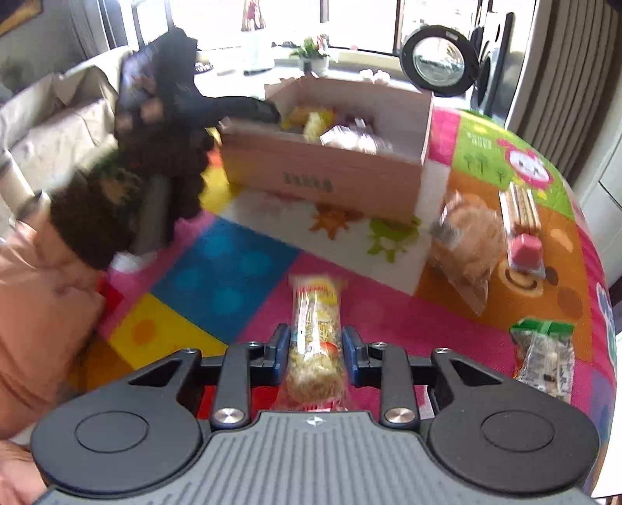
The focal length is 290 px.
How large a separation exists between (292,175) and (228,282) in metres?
0.116

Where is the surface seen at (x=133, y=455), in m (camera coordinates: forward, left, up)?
(0.037, 0.034, -0.037)

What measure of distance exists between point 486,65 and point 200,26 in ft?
10.221

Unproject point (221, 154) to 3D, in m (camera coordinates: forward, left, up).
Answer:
(0.275, 0.096, 0.110)

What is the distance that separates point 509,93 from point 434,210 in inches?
36.15

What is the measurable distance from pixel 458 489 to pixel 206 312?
0.206 meters

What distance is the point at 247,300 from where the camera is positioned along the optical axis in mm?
216

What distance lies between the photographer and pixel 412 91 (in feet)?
1.048

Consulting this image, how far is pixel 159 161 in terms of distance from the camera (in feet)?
0.631

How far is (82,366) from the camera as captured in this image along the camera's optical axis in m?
0.175

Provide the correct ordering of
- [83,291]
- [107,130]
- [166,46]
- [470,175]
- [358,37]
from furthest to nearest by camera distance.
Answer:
1. [358,37]
2. [107,130]
3. [470,175]
4. [83,291]
5. [166,46]

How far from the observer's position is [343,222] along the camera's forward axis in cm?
26.4

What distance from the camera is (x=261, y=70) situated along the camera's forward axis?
2.214 meters

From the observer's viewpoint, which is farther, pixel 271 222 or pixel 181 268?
pixel 271 222

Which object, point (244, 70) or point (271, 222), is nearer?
point (271, 222)

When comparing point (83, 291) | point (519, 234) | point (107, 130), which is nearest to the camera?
point (83, 291)

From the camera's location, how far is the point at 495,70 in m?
0.856

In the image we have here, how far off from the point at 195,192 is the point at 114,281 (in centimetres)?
11.6

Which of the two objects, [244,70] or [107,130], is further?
[244,70]

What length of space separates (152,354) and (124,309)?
0.180 feet

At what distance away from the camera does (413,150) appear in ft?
1.106

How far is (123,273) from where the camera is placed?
23.2cm

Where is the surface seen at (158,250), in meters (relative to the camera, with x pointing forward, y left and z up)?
(0.248, 0.148, 0.011)
